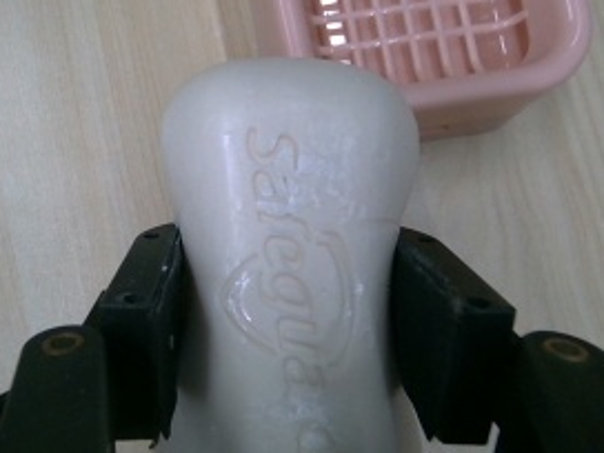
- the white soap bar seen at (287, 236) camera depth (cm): 7.1
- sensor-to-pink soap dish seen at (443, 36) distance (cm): 16.1
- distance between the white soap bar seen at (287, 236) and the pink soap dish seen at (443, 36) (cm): 11.9
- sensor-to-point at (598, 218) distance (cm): 17.3
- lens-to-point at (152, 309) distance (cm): 6.4
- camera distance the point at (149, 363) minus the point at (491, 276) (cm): -10.0
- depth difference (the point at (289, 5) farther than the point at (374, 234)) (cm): 5.3
